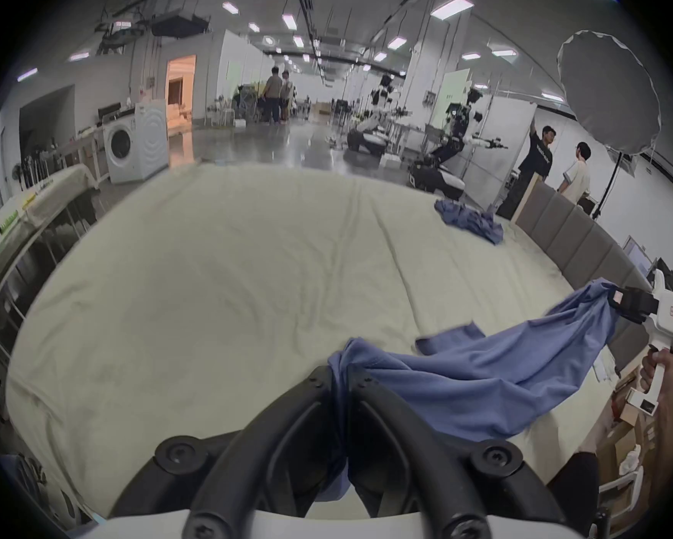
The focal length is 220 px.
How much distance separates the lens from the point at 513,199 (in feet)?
7.746

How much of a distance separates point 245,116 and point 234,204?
6.211 metres

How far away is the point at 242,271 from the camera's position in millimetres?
376

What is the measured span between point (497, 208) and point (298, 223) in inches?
125.04

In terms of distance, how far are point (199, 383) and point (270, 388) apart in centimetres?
9.4

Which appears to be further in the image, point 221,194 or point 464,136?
point 464,136

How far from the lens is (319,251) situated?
459mm

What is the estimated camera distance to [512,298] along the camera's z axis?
18.94 inches

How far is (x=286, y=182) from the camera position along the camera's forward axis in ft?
2.416

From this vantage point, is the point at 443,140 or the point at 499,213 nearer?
the point at 443,140

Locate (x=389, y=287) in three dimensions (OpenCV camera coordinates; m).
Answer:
(0.104, 0.035, 0.419)

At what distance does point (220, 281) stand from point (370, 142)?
3928 millimetres

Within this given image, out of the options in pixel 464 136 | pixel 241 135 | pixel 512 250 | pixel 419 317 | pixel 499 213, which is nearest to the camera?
pixel 419 317

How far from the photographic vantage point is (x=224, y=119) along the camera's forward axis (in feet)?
14.739

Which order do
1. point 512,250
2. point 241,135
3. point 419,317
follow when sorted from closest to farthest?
point 419,317 → point 512,250 → point 241,135

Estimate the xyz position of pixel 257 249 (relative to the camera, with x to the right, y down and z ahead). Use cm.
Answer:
(-16.2, -4.1, 42.8)

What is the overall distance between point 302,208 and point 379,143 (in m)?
3.656

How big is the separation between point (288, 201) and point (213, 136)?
14.810ft

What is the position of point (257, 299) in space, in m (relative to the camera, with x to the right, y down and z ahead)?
(-0.128, 0.047, 0.337)

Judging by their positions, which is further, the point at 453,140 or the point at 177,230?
the point at 453,140

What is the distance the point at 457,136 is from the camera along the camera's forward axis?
81.05 inches

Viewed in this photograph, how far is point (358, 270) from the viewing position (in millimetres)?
438

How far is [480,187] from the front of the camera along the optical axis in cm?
263.9
